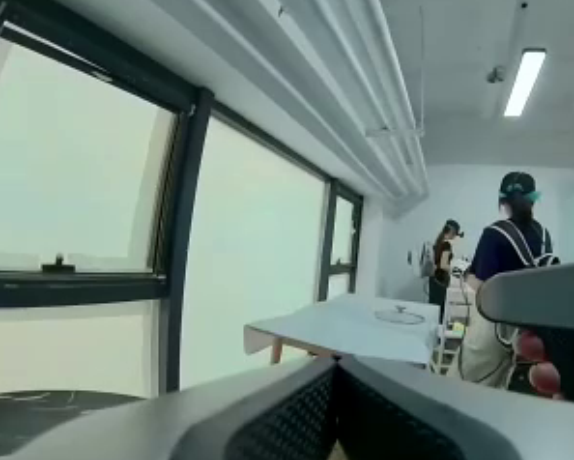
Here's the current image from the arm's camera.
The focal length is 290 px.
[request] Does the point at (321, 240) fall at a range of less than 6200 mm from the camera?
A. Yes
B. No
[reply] A. Yes
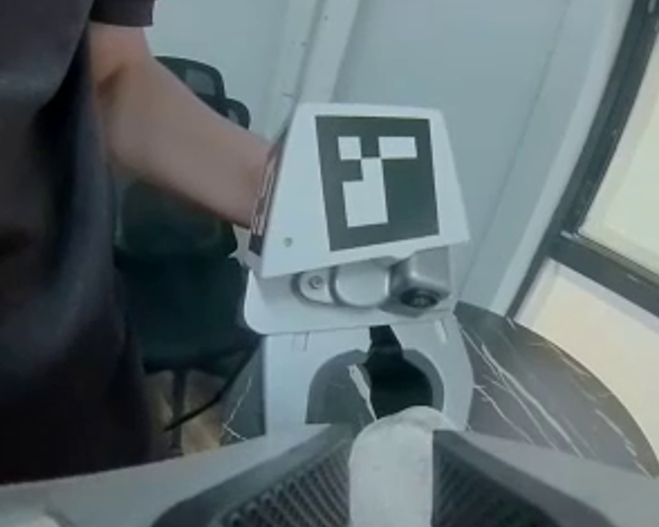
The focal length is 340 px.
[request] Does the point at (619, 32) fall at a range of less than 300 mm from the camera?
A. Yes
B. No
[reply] B. No
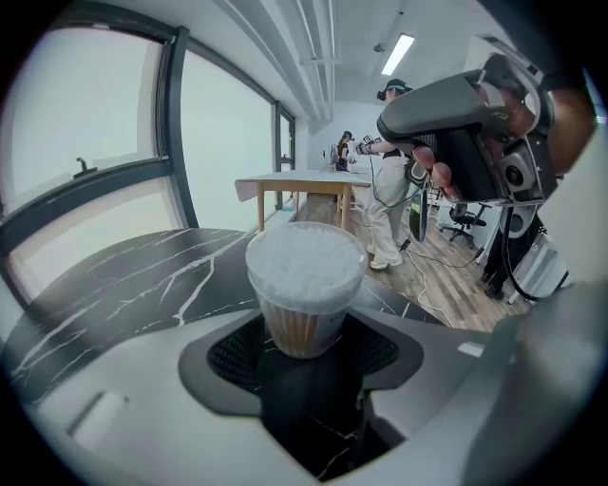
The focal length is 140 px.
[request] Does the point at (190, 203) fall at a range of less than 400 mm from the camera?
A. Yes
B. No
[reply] B. No
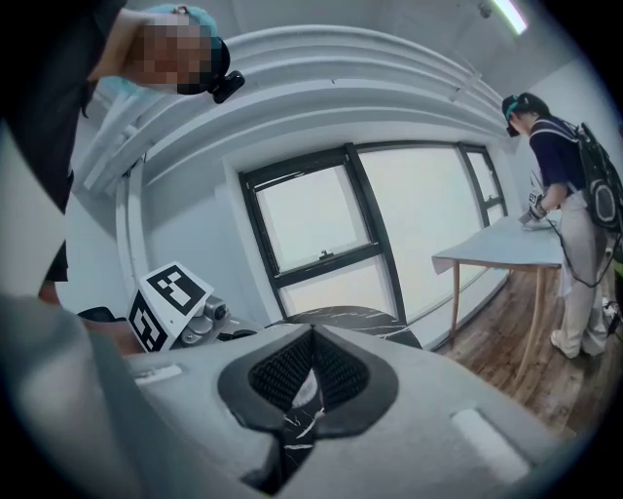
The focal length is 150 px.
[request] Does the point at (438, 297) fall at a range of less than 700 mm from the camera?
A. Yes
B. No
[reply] B. No
